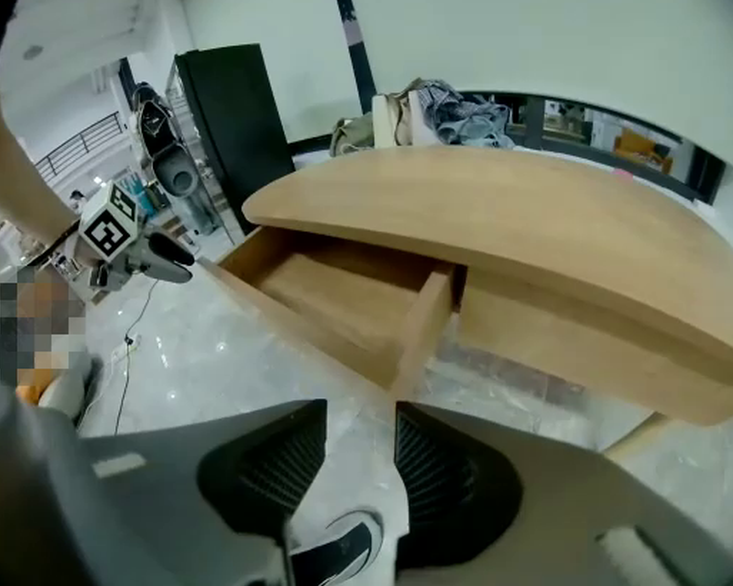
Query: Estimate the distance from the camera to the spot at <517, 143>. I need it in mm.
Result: About 730 millimetres
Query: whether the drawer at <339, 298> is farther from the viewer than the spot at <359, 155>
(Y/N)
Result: N
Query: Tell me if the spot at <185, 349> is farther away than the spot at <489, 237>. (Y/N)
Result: Y
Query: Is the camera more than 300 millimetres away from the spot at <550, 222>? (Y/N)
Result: N
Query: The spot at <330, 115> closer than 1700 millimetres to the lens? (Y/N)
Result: Y
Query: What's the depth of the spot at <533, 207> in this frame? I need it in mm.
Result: About 181 millimetres
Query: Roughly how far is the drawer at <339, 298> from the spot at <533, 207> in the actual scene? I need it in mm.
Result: About 247 millimetres
